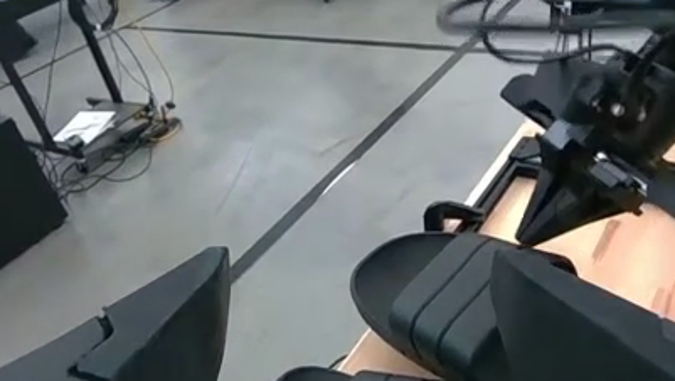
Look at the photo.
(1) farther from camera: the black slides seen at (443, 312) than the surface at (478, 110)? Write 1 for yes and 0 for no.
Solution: 0
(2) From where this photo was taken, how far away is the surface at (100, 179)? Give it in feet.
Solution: 9.3 ft
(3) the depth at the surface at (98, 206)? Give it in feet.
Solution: 8.6 ft
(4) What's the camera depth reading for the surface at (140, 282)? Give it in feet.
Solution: 6.9 ft
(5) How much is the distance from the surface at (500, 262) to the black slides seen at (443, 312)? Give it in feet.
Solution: 0.9 ft
